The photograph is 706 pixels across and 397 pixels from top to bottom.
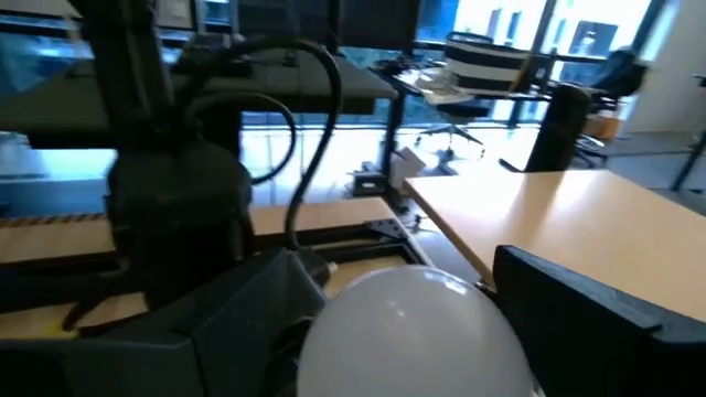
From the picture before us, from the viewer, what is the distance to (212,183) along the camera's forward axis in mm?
171

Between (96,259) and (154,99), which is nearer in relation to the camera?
(154,99)

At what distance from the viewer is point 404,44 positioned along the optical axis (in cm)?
306.8

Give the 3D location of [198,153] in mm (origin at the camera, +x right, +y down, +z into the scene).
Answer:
(-86, -24, 188)

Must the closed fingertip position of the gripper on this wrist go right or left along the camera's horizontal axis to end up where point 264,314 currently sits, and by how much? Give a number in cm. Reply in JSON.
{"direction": "left", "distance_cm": 3.4}

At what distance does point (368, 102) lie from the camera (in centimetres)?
81.4

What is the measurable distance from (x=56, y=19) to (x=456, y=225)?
8.618ft

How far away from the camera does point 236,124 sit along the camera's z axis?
73.0cm

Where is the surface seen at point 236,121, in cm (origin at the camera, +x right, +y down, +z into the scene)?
(-25.1, -15.8, 72.8)

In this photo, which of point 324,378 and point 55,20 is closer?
point 324,378

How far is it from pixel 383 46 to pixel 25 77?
8.155ft

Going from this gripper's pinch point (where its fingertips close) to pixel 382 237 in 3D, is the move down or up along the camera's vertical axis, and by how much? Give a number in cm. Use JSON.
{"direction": "down", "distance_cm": 4.7}

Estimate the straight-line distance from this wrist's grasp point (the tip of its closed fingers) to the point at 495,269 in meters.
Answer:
0.030

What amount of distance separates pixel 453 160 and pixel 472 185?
2.301m

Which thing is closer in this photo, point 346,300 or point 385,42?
point 346,300

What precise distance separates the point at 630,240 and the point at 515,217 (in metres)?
0.233

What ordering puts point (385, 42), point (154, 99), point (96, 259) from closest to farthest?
1. point (154, 99)
2. point (96, 259)
3. point (385, 42)

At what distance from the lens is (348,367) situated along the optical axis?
3.05 inches

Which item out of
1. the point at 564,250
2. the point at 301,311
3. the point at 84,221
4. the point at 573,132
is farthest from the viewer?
the point at 573,132

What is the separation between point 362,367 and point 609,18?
15.251 ft

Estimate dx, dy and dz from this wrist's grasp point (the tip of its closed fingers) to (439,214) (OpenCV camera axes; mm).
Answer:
(161, 15, 660)

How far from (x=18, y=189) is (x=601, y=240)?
107.15 inches

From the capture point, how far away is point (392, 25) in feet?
9.709

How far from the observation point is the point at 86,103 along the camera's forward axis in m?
0.730

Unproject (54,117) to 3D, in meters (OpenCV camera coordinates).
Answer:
(-0.559, -0.149, 0.648)

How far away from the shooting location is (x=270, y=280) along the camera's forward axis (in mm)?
91

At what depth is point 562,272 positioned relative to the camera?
0.272 ft
